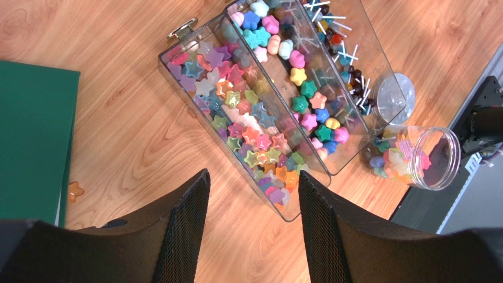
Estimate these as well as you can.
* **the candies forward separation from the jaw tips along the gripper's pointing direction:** 0.154 m.
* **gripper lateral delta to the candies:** 0.006 m to the right.
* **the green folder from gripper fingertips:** 0.213 m.
